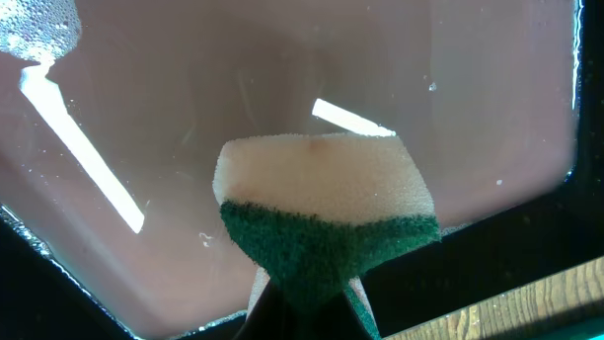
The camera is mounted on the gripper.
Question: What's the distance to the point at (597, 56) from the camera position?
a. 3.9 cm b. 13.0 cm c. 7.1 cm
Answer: b

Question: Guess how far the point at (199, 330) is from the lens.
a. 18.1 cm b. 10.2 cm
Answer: a

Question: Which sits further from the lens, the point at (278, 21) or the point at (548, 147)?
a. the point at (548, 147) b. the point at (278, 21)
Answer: a

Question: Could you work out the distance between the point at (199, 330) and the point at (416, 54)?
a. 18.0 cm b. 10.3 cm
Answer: a

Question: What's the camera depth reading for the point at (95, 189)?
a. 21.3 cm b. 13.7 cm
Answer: b

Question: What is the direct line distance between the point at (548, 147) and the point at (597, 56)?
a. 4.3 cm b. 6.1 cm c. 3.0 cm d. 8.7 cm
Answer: a

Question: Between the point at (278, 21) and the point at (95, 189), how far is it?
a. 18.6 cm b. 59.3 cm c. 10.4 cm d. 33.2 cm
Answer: c

